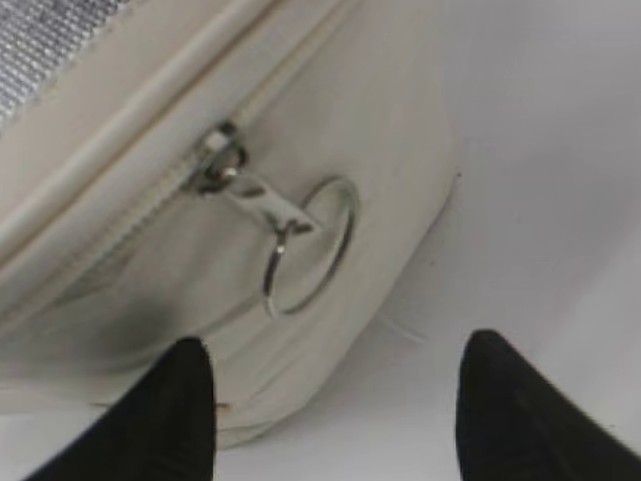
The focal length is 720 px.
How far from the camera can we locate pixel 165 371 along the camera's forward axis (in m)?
0.104

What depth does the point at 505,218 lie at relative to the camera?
0.659 ft

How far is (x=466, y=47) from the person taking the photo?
0.224 m

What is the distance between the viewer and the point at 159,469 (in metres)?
0.091

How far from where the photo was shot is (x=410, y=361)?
0.617 ft

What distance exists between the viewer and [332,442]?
0.182 m

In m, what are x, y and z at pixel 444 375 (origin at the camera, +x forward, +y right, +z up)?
(0.186, 0.032, -0.035)

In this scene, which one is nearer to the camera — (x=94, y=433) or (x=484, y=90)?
(x=94, y=433)

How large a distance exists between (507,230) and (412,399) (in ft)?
0.178

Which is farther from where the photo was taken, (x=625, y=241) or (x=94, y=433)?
(x=625, y=241)

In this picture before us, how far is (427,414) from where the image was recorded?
0.182 metres

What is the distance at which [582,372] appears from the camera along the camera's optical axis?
0.599ft

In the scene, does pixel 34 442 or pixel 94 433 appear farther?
pixel 34 442

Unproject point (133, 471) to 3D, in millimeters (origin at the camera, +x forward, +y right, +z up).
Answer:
(82, -21, -26)

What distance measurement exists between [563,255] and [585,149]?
0.111 feet

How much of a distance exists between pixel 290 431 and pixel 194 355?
8.2 cm

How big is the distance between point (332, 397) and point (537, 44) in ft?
0.409

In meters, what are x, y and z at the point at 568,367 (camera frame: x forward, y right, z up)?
(0.184, 0.064, -0.032)

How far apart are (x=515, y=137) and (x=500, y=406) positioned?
13.2 centimetres

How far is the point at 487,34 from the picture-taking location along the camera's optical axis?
0.738 ft

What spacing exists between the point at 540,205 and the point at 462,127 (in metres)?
0.033
